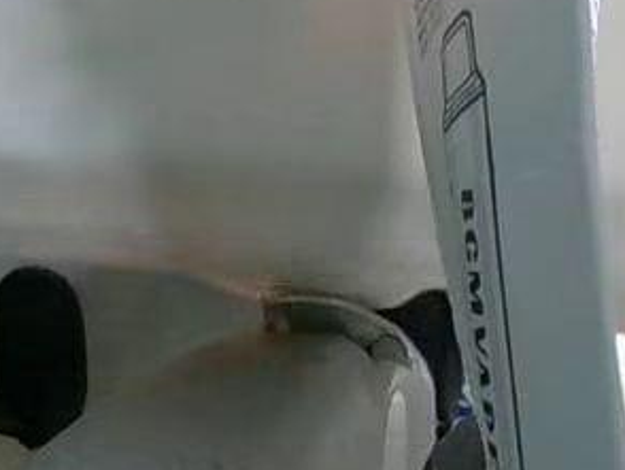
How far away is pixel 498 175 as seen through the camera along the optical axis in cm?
6.0

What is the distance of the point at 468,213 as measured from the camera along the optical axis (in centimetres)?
6.4

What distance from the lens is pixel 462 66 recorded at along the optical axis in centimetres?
6.6

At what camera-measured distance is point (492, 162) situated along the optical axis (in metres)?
0.06

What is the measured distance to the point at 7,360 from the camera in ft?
2.12

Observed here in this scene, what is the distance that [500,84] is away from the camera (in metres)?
0.06

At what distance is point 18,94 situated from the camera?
0.17 meters

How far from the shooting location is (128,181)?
0.17 m

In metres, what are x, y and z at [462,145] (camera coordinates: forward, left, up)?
(0.065, -0.011, 0.007)

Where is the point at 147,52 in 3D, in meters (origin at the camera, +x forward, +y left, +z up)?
(0.165, 0.029, 0.033)

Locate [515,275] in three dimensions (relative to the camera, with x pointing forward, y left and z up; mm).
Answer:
(58, -14, -3)

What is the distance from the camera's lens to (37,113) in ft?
0.56
